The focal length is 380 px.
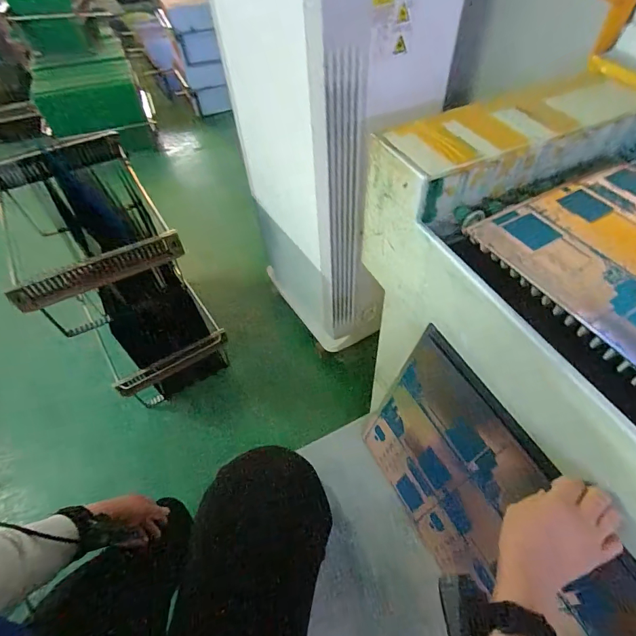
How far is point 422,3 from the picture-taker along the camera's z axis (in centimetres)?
118.0

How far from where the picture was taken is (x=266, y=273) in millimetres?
1986

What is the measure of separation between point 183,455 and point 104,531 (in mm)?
1325

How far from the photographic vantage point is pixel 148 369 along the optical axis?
4.543ft

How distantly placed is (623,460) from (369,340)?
4.238 ft

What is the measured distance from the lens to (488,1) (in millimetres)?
1196

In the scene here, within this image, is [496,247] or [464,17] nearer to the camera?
[496,247]

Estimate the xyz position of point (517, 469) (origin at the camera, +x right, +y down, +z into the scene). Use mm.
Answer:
(291, 221, 516)

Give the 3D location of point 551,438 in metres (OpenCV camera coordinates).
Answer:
(0.312, 0.161, 0.474)

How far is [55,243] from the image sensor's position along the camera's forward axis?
1.543m

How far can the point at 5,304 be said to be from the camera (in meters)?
1.998

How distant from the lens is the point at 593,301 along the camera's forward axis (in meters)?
0.459

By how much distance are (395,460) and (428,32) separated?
1.278 metres

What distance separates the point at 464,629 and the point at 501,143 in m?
0.629

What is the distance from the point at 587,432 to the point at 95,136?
5.539 feet

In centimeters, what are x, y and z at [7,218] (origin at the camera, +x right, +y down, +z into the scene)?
(-111.2, -34.8, 147.7)

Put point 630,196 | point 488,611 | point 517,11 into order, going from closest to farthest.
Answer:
1. point 488,611
2. point 630,196
3. point 517,11

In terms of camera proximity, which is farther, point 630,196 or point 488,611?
point 630,196

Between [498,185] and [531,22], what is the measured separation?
2.955ft

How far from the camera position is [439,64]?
1300mm

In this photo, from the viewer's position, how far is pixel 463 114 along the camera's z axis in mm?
636

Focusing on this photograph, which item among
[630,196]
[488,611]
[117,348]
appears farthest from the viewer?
[117,348]

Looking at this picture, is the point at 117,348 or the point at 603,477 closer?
the point at 603,477
